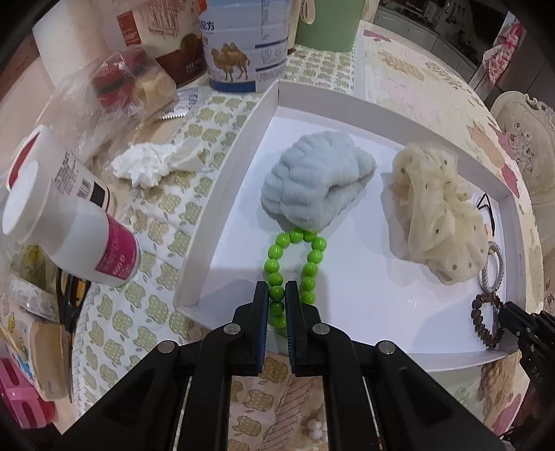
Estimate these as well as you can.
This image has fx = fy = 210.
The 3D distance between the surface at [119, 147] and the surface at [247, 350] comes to 22.0 cm.
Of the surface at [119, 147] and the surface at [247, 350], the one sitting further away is the surface at [119, 147].
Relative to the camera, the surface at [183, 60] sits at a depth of 18.4 cm.
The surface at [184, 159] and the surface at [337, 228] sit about 12.9 cm from each other.
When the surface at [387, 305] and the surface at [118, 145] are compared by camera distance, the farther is the surface at [118, 145].
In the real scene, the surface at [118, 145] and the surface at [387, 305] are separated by 28.4 cm, point to point.
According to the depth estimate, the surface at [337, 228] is 15.1 cm from the camera.
